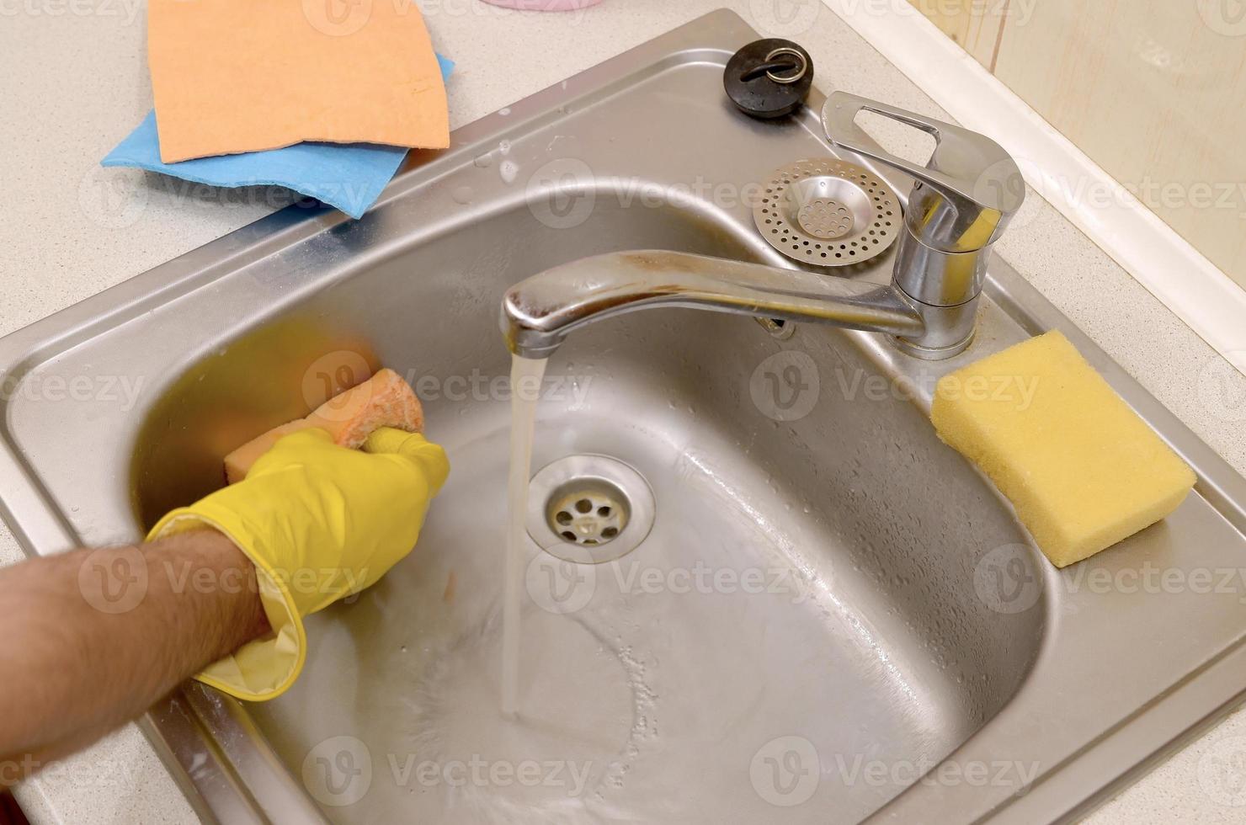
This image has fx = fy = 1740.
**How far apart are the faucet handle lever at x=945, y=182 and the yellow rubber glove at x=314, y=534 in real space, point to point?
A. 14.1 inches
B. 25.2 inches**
A.

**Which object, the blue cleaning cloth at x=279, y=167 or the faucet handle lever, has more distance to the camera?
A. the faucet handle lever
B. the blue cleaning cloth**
B.

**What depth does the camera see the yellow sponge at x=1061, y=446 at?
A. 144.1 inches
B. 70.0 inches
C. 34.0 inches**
C.

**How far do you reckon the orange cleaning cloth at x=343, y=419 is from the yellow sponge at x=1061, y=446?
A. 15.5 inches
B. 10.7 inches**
A.

